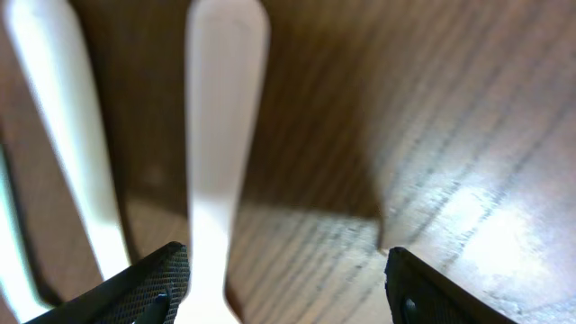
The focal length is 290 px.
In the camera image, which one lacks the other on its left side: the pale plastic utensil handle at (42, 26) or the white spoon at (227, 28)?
The pale plastic utensil handle

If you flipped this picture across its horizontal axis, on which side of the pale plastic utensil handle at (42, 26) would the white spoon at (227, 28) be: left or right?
Right

